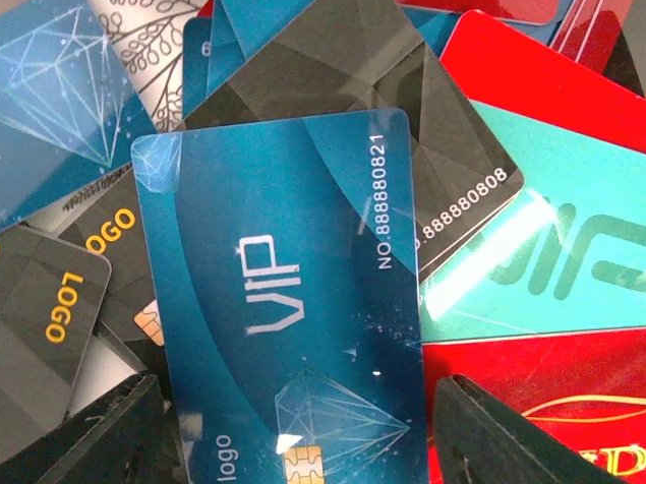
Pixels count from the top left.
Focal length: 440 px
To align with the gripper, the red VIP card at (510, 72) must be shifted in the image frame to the left.
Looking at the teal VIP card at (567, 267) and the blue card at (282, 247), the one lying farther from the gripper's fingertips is the teal VIP card.
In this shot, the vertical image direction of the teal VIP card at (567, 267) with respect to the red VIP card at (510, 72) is down.
